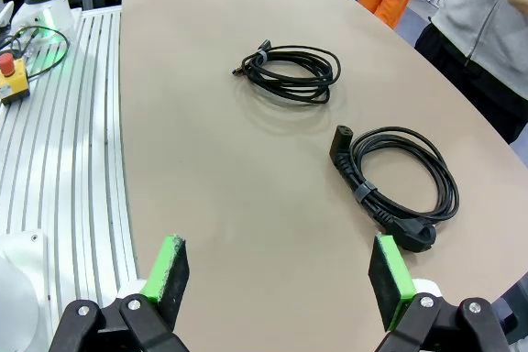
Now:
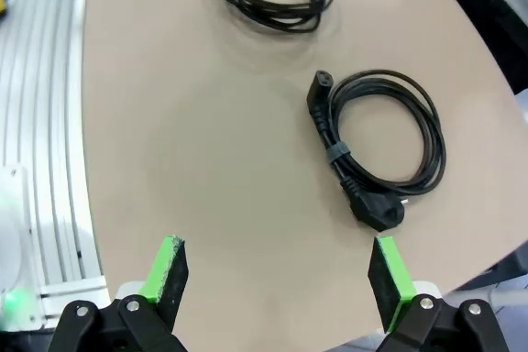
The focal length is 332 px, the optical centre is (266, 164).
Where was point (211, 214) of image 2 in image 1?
[257, 253]
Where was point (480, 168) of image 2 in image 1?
[489, 199]
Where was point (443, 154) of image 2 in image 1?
[454, 188]
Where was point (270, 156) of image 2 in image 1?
[306, 201]
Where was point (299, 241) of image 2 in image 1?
[344, 272]
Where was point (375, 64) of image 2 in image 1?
[384, 123]
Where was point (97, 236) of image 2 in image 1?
[140, 276]
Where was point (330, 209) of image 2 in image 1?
[367, 242]
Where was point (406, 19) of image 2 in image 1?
[400, 90]
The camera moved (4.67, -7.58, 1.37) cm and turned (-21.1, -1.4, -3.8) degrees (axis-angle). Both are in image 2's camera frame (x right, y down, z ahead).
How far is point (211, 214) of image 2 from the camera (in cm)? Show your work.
In image 1: (257, 253)
Lens distortion: small
With the camera's turn undone = (257, 253) rotated by (21.1, 1.4, 3.8) degrees = (264, 128)
Parallax in y = 128 − 214 = -86 px
Pixels from centre = 128 − 164 = -36 px
Depth = (focal length × move down − pixels from centre × move ahead) ÷ parallax = (332 × (-7.58) − (-36) × 1.37) ÷ (-86) = (-2516.56 − (-49.32)) ÷ (-86) = -2467.24 ÷ (-86) = 28.7 cm
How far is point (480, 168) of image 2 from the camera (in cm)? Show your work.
In image 1: (489, 199)
Lens distortion: too large to triangulate
Depth ≈ 35.6 cm
